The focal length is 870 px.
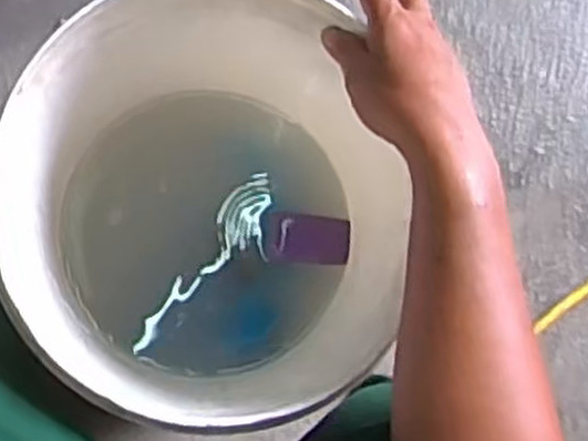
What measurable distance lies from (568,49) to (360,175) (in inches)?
14.19

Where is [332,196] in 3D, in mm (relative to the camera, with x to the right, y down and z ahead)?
(37, -23, 833)

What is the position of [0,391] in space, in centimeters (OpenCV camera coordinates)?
(-19.0, 11.1, 55.8)

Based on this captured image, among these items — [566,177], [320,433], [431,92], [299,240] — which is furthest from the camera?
[566,177]

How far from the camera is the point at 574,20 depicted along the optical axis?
1.016 meters

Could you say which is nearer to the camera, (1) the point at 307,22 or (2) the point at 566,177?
(1) the point at 307,22

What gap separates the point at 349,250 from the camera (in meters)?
0.829

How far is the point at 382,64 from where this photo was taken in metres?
0.559

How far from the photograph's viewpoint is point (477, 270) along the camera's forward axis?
0.513 meters

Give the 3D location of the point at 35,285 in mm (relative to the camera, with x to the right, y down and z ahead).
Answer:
(-194, 49, 651)

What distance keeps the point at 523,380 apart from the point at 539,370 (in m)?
0.017

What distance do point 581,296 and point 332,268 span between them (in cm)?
31.8

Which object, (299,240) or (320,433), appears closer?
(320,433)

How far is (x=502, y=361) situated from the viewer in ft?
1.632

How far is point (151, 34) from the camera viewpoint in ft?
2.620

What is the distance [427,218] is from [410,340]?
75mm

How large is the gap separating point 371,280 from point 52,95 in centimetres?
30.8

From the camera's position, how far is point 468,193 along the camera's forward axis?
522mm

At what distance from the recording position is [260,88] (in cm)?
81.5

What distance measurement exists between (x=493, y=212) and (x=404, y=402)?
12.6cm

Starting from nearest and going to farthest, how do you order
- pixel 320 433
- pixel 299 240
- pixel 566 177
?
pixel 320 433, pixel 299 240, pixel 566 177

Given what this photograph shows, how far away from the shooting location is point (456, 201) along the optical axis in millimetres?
520

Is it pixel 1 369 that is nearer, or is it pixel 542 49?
pixel 1 369
